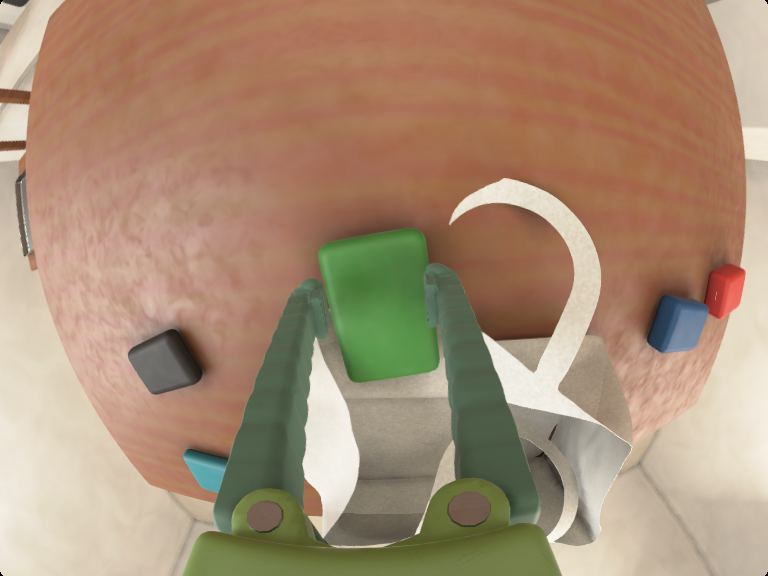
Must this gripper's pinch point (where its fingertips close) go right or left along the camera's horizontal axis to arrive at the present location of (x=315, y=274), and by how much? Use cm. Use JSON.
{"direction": "left", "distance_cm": 6.3}

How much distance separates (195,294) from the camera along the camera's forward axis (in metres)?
0.29

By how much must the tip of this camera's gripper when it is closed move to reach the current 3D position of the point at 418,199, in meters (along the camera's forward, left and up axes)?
(0.036, -0.041, 0.092)

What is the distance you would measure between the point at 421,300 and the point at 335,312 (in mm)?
80

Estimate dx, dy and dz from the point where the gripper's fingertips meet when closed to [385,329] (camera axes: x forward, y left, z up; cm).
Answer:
(3.6, -0.9, -3.3)

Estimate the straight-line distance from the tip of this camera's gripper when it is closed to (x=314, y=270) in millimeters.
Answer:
88

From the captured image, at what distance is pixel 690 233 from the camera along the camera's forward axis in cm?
28.1

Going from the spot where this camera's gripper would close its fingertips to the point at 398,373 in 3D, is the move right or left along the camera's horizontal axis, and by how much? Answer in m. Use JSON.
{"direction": "right", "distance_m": 0.022}

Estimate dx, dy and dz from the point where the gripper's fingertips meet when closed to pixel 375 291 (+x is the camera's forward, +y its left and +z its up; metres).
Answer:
(0.025, 0.000, 0.003)

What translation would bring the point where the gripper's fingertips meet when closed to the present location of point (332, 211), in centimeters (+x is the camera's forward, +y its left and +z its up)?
(3.7, 4.3, 8.1)

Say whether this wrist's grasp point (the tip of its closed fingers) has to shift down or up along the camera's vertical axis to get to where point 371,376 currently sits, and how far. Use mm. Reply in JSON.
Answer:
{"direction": "down", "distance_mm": 84}

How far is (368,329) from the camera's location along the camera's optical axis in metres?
0.27

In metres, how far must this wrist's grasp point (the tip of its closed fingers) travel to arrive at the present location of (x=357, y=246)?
0.05

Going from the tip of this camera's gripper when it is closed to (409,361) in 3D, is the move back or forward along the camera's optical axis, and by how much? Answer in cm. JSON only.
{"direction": "forward", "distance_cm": 4.7}

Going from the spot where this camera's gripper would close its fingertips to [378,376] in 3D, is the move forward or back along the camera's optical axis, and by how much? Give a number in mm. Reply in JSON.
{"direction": "forward", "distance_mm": 52}

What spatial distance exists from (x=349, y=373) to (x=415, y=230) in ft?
0.52

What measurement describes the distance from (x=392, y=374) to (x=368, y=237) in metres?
0.14

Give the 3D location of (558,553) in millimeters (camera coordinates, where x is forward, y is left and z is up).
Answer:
(1284, -1397, -2125)

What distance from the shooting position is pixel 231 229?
27.2 cm

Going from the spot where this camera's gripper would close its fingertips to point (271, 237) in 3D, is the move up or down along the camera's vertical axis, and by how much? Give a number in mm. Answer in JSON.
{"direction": "up", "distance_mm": 58}
